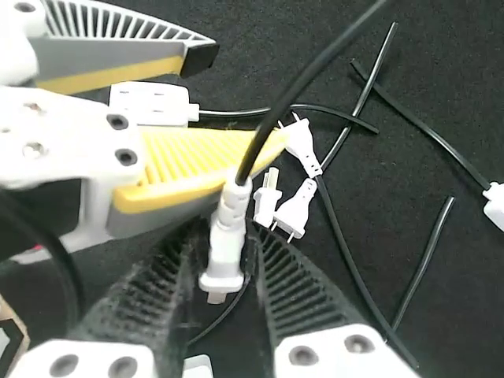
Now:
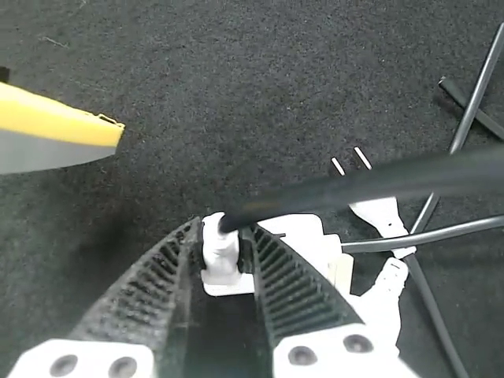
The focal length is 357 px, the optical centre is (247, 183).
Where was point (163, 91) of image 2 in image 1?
hidden
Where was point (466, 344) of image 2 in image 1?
[350, 232]
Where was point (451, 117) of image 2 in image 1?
[358, 87]
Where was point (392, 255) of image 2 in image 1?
[307, 176]
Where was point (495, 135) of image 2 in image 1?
[386, 101]
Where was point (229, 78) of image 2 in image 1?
hidden
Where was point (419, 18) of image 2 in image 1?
[344, 13]
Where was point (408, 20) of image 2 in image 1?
[336, 14]
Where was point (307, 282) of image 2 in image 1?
on the gripper
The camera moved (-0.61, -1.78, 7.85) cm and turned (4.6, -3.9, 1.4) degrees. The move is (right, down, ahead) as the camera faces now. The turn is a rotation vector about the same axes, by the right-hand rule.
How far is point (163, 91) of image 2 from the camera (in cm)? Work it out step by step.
In image 1: hidden, so can't triangulate
Depth by eye ≈ 18.6 cm
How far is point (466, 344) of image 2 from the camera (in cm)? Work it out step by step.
In image 1: (350, 232)
Lens distortion: small
With the camera's turn undone = (350, 232) rotated by (-4.6, 3.9, -1.4) degrees = (380, 260)
Disparity in x = 380 − 466 = -86 px
Pixels from centre = 380 − 247 = 133 px
Depth = (focal length × move right − pixels from centre × move ahead) / disparity = (357 × (-0.61) − 133 × 7.85) / (-86) = (-217.77 − 1044.05) / (-86) = -1261.82 / (-86) = 14.7 cm
